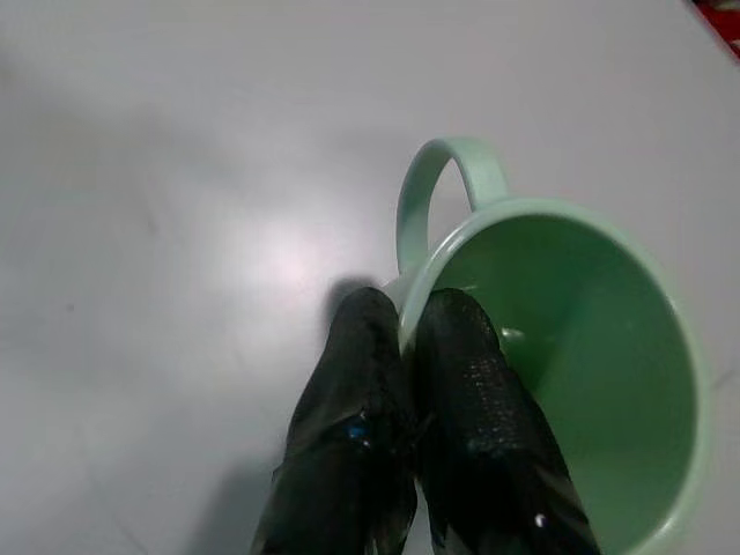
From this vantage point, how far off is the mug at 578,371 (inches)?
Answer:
Close to 5.4 in.
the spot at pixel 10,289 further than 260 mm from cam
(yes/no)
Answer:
no
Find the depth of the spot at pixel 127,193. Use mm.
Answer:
Its depth is about 192 mm.
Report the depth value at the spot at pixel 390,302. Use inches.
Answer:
3.5 in from the camera.
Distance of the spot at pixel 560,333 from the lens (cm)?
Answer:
It's roughly 14.1 cm from the lens.
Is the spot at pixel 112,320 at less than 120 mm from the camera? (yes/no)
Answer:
no
